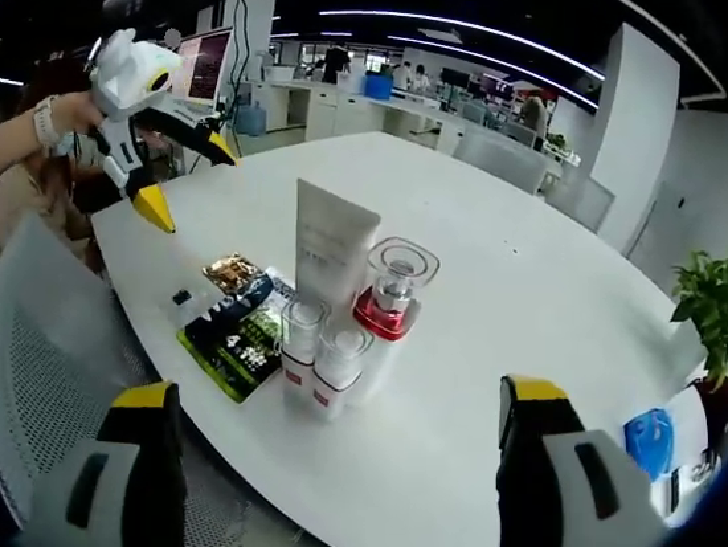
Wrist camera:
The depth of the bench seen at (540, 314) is 39.9 centimeters.
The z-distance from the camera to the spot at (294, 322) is 16.7 centimeters.
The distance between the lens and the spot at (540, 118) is 290.5 centimeters.
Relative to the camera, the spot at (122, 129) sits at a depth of 15.1 centimeters.
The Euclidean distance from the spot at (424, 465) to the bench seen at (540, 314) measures 32.4 centimeters.
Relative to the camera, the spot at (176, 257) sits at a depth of 34.2 centimeters.
